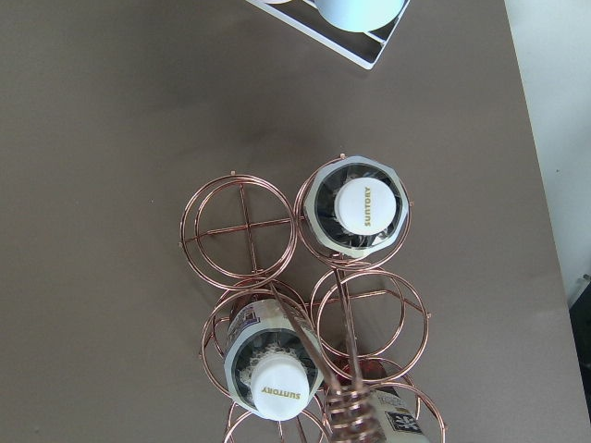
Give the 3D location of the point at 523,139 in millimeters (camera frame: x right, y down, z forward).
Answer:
(237, -86, 447)

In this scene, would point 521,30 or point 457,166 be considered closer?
point 457,166

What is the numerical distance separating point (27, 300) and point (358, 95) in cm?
38.8

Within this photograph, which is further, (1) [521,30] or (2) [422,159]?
(1) [521,30]

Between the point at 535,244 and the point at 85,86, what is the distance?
484 mm

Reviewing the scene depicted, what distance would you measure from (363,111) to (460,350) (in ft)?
0.875

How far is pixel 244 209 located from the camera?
17.05 inches

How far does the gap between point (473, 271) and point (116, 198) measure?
0.371 metres

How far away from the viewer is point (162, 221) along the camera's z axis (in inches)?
16.95

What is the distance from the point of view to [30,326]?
1.397 feet

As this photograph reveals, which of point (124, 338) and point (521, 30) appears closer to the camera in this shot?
point (124, 338)

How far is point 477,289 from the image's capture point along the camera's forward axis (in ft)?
1.468

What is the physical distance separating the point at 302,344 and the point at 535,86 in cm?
48.8

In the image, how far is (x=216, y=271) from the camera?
43.4 centimetres

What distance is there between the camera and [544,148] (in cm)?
55.0

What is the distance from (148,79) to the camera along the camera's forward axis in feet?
1.400

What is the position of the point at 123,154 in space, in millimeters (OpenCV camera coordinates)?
(-170, -66, 427)

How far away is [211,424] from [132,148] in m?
0.289

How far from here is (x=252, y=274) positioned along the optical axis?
1.420 ft

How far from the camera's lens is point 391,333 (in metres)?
0.444

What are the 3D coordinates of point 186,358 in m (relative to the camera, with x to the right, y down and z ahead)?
(-0.110, 0.138, 0.435)
